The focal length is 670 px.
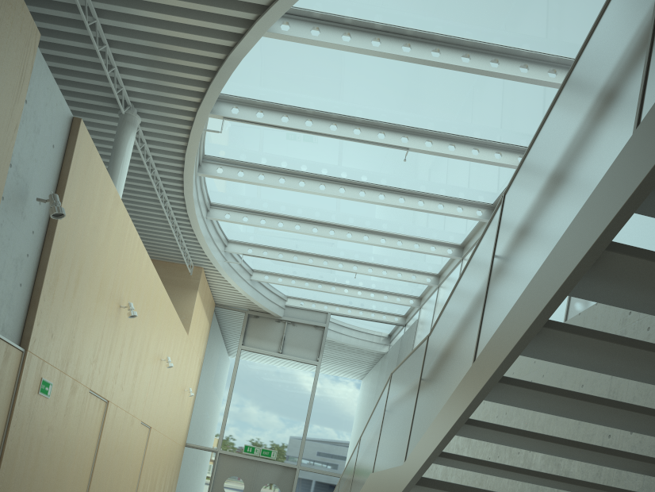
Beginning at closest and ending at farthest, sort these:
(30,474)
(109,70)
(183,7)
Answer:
(30,474) → (183,7) → (109,70)

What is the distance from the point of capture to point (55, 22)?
7.33m

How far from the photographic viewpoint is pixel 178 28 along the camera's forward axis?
7180 millimetres

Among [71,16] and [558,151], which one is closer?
[558,151]

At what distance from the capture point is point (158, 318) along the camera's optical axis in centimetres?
1068

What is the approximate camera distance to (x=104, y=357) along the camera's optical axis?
26.1 ft

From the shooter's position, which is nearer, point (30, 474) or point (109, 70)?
point (30, 474)

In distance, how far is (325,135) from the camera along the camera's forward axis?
29.9 feet

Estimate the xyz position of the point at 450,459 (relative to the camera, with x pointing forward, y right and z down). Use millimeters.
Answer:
(4092, 780, 1297)

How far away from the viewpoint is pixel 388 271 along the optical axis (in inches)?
552

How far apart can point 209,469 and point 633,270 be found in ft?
47.4

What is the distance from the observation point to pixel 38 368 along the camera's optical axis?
5.96m

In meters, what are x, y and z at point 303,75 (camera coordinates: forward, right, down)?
(8.46, -0.27, -1.79)

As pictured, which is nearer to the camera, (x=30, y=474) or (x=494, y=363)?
(x=494, y=363)

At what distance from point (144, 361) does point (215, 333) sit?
6649mm

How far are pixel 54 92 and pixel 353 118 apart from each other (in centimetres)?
400

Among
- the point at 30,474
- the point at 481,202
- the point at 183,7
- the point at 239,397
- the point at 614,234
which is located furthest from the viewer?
the point at 239,397

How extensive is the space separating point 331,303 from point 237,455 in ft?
14.6

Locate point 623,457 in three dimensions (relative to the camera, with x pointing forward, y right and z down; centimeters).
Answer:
(371, 171, 117)

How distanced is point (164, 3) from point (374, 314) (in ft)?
37.2

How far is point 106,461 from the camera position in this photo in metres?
8.63

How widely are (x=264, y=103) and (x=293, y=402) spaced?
8955 mm

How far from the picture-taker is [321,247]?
13.6 meters
